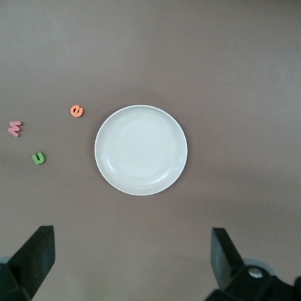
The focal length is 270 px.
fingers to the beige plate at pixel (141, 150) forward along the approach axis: 17 in.
